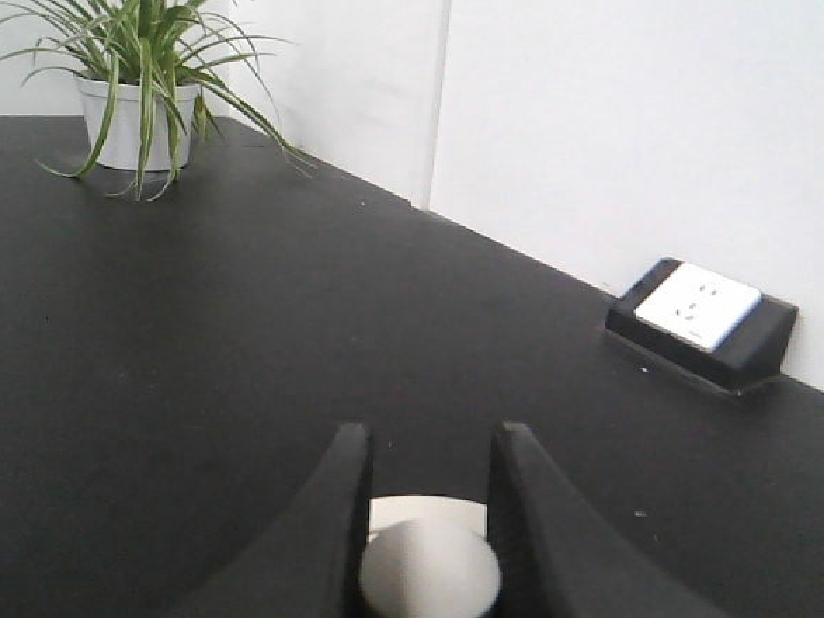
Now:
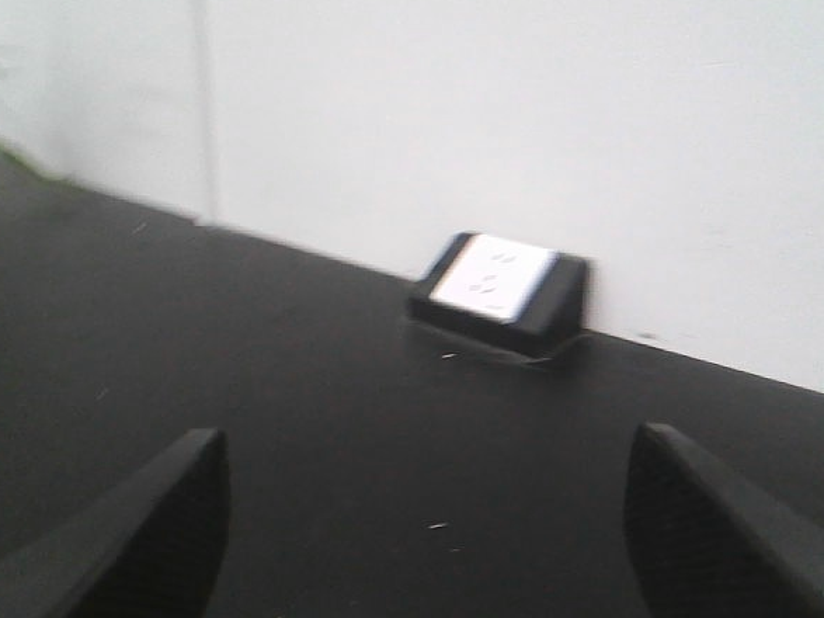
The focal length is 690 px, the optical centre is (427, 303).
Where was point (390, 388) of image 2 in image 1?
[590, 388]
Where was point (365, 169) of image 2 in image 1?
[582, 184]
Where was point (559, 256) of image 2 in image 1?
[763, 298]
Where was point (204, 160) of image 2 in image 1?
[426, 152]
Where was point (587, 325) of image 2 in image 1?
[784, 369]
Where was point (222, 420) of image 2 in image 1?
[445, 384]
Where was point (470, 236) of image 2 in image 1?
[675, 264]
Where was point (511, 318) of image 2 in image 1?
[712, 348]
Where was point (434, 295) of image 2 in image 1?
[637, 313]
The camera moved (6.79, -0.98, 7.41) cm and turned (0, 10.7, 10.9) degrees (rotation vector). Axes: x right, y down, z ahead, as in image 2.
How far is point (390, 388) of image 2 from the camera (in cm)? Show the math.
In image 1: (590, 388)
Lens distortion: small
With the camera's turn undone = (590, 388) rotated by (0, -10.7, -10.9) degrees = (472, 366)
Parallax in x = 472 - 390 = 82 px
Pixels from centre = 472 - 427 = 45 px
Depth = (focal length * move right - pixels from centre * move ahead) / parallax = (690 * 6.79 - 45 * 7.41) / 82 = (4685.1 - 333.45) / 82 = 4351.65 / 82 = 53.1 cm
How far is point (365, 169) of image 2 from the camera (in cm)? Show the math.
In image 1: (582, 184)
Lens distortion: small
With the camera's turn undone = (582, 184) rotated by (0, -10.7, -10.9) degrees = (427, 172)
Parallax in x = 427 - 365 = 62 px
Pixels from centre = 427 - 427 = 0 px
Depth = (focal length * move right - pixels from centre * move ahead) / parallax = (690 * 6.79 - 0 * 7.41) / 62 = (4685.1 - 0) / 62 = 4685.1 / 62 = 75.6 cm
